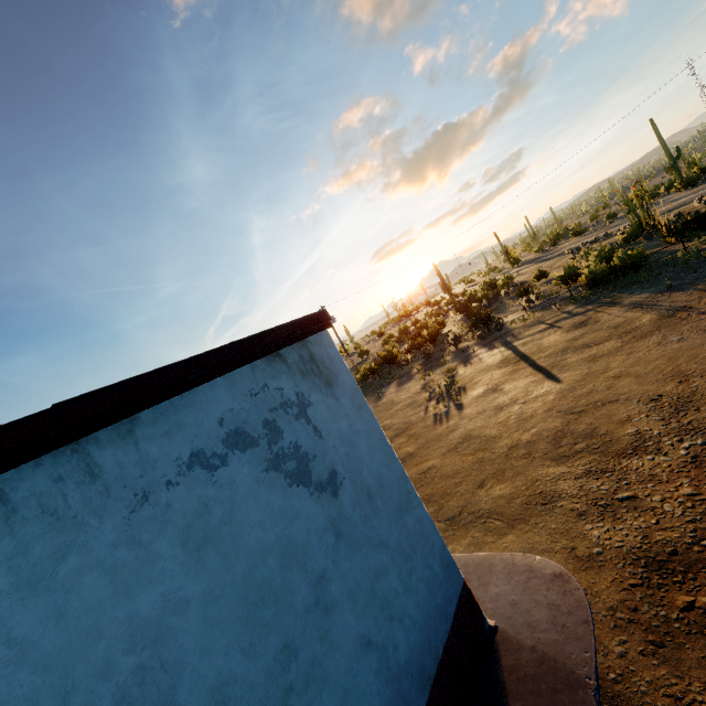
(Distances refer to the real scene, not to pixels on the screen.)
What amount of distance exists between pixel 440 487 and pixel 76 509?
8.47m

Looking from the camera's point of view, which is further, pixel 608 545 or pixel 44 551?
pixel 608 545

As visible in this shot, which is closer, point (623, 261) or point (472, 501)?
point (472, 501)

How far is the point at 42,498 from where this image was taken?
220 cm

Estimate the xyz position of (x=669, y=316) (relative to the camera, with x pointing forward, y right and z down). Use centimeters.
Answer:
(1223, 1095, -128)

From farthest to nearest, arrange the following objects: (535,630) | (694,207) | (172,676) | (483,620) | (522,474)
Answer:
(694,207) > (522,474) > (483,620) > (535,630) > (172,676)

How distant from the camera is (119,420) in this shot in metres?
2.61

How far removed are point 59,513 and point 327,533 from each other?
89.2 inches

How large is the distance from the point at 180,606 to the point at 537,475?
24.0 ft

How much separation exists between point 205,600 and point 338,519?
1.49 m

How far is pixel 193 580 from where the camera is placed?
261 cm

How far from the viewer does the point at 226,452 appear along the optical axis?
3.16 meters

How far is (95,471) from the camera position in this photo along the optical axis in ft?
7.98

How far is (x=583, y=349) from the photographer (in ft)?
44.4

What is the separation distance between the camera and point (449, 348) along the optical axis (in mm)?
28266

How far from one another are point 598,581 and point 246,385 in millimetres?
5389

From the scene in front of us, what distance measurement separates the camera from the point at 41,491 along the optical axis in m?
2.20

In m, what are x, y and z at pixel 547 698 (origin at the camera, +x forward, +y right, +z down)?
(3.89, 2.14, 3.81)

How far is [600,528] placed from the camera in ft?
18.3

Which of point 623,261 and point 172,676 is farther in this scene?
point 623,261

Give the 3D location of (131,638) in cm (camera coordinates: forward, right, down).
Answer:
(225, -141, 182)

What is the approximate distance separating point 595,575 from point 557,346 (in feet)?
39.5

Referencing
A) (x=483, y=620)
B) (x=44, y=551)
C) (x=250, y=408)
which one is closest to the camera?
(x=44, y=551)
